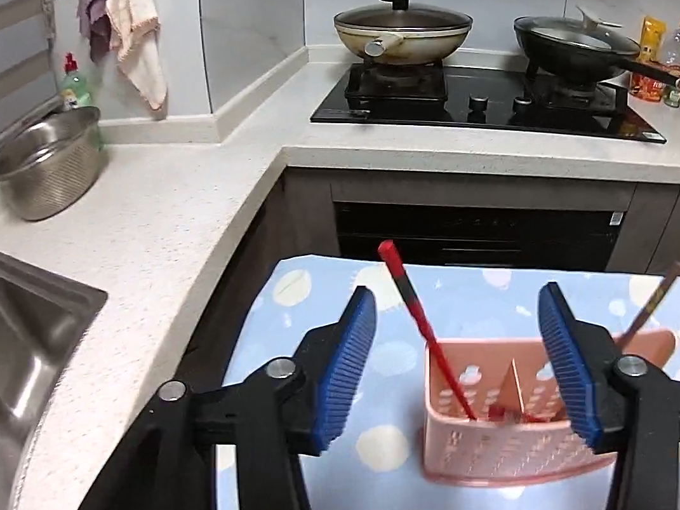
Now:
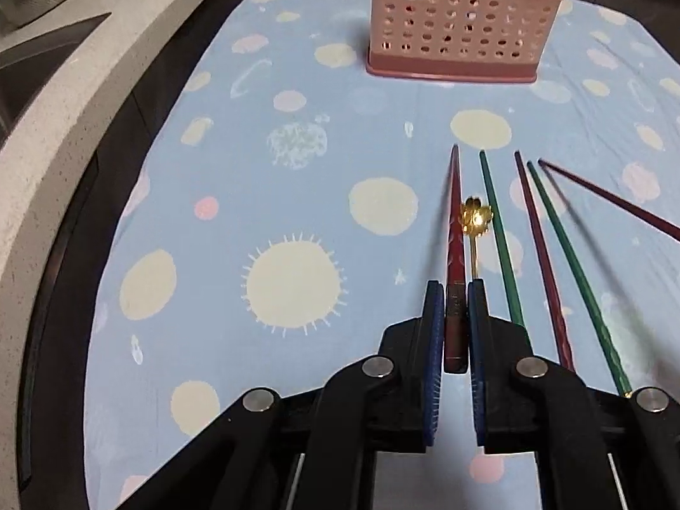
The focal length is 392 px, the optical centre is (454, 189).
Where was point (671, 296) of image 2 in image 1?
out of view
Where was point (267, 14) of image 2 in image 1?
[293, 332]
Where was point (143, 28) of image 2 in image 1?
[143, 374]
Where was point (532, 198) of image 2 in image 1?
out of view
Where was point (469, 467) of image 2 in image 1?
out of view
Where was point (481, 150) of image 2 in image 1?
out of view
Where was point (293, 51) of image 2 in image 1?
hidden
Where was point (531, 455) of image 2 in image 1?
out of view
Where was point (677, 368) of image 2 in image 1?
out of view
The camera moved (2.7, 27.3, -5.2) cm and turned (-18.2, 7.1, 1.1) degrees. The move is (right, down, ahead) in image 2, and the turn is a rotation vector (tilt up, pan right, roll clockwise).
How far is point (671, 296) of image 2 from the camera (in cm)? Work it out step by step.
In image 1: out of view, so can't triangulate
Estimated depth ≈ 26.0 cm
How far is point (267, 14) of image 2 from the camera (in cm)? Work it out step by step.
In image 1: (293, 332)
Lens distortion: too large to triangulate
Estimated depth ≈ 44.0 cm
